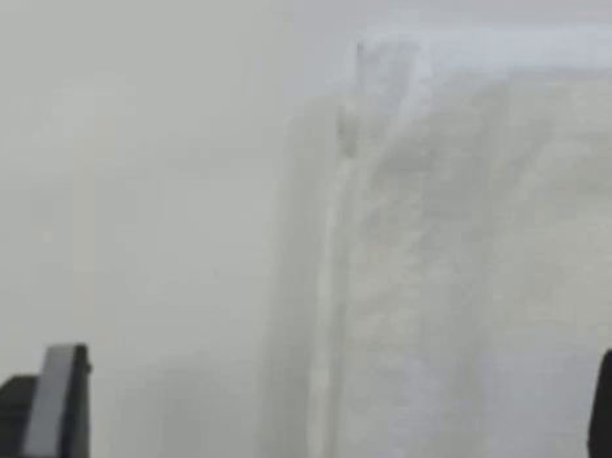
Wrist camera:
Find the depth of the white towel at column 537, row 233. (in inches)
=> 7.5 in
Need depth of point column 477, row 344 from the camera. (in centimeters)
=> 19.6 cm
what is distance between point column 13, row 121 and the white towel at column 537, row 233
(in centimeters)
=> 10.9 cm
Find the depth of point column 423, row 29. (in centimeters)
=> 19.1 cm
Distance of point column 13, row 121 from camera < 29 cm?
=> Yes
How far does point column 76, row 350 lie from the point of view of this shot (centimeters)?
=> 14.7 cm
